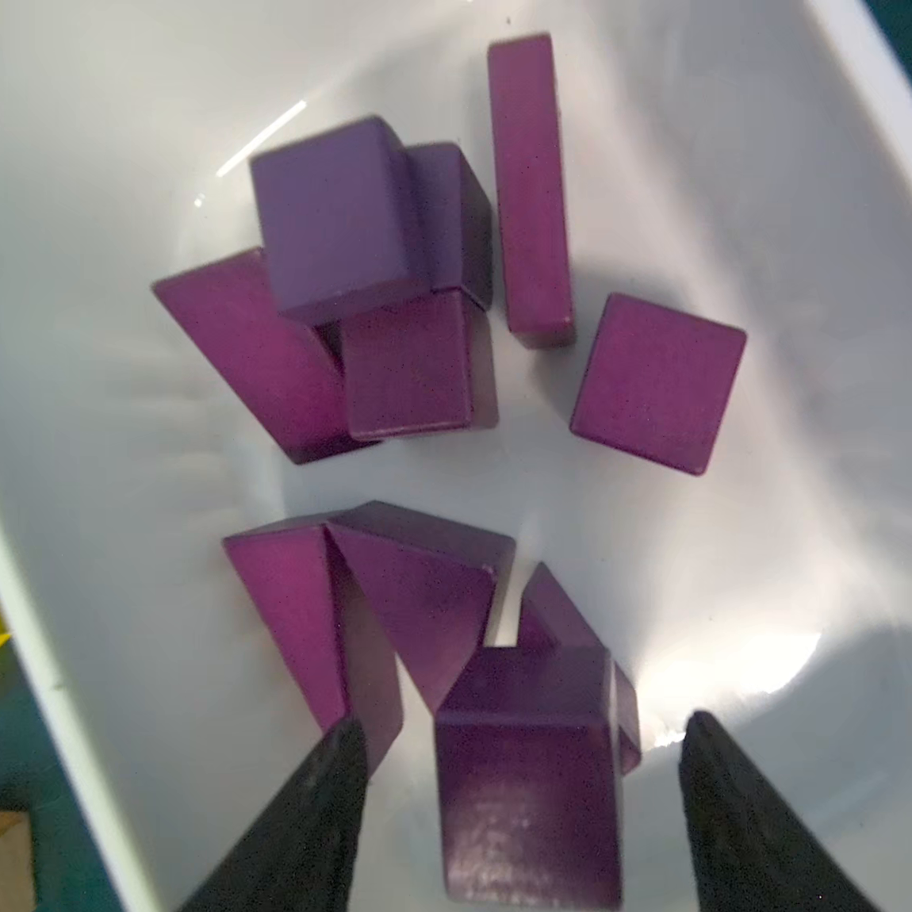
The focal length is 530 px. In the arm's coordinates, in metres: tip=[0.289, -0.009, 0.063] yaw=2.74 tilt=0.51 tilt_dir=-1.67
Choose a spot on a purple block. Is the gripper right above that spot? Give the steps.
Purple block: pixel (527, 791)
Where the gripper would land: (515, 752)
Offset right in the picture ≈ 0.004 m
Offset up in the picture ≈ -0.001 m
Picture right, in the arm's axes = (cos(yaw), sin(yaw)) = (cos(2.74), sin(2.74)) = (-0.920, 0.391)
Picture up, in the arm's axes = (-sin(yaw), cos(yaw)) = (-0.391, -0.920)
Move = offset right × picture right + offset up × picture up = 0.004 × (-0.920, 0.391) + (-0.001) × (-0.391, -0.920) = (-0.003, 0.002) m
Target = tip + move = (0.289, -0.009) + (-0.003, 0.002) = (0.286, -0.007) m
Distance to move = √((-0.003)² + 0.002²) = 0.004 m
Lined up (within 0.02 m)? 0.004 < 0.02, so yes
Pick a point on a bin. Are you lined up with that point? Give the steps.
Bin: pixel (902, 412)
Where the gripper would land: (515, 752)
Offset right in the picture ≈ 0.068 m
Offset up in the picture ≈ 0.056 m
Picture right, in the arm's axes = (cos(yaw), sin(yaw)) = (cos(2.74), sin(2.74)) = (-0.920, 0.391)
Picture up, in the arm's axes = (-sin(yaw), cos(yaw)) = (-0.391, -0.920)
Move = offset right × picture right + offset up × picture up = 0.068 × (-0.920, 0.391) + 0.056 × (-0.391, -0.920) = (-0.084, -0.025) m
Target = tip + move = (0.289, -0.009) + (-0.084, -0.025) = (0.205, -0.034) m
Distance to move = √((-0.084)² + (-0.025)²) = 0.088 m
Lined up (within 0.02 m)? 0.088 ≥ 0.02, so no
